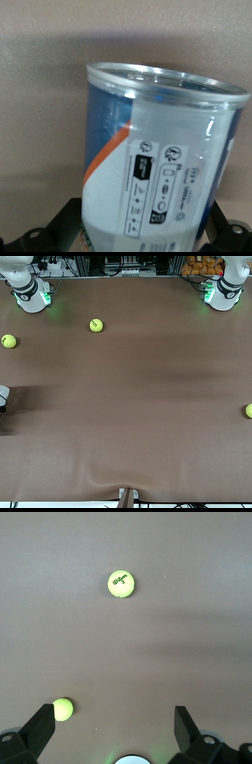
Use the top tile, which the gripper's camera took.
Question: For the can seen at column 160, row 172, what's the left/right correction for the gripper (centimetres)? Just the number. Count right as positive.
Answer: 1.2

